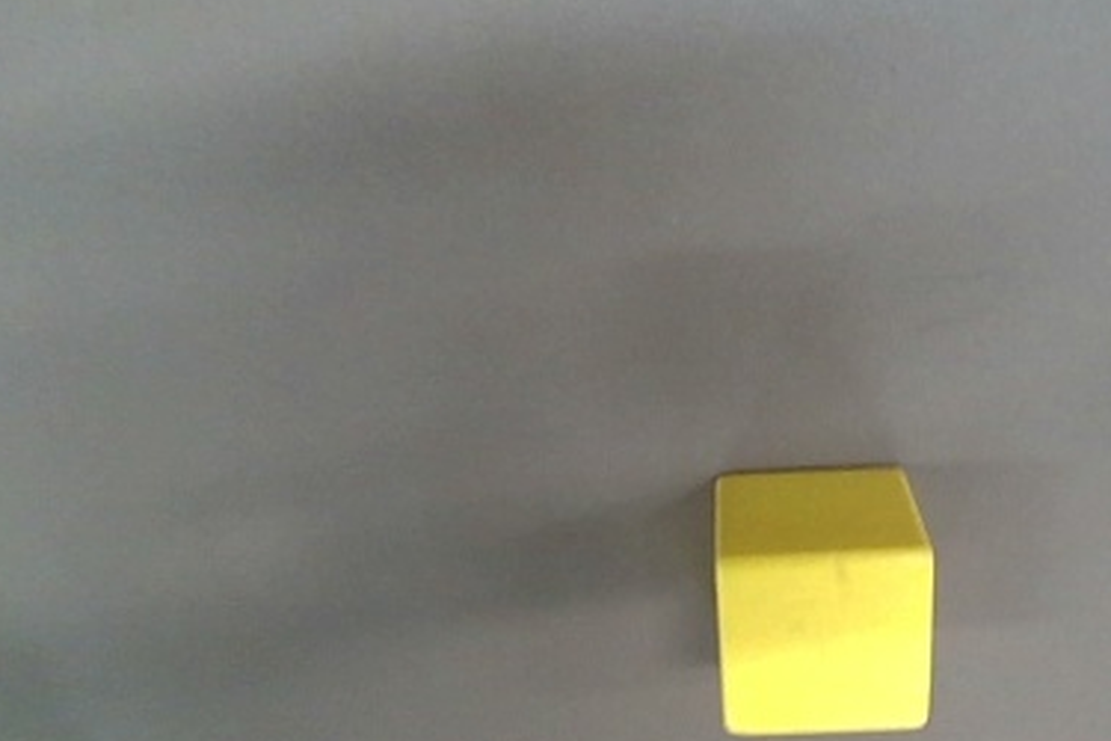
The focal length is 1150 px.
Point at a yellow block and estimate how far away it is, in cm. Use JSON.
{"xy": [822, 552], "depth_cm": 26.2}
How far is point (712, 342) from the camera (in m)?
0.290
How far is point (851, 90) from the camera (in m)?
0.266
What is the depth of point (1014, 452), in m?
0.301
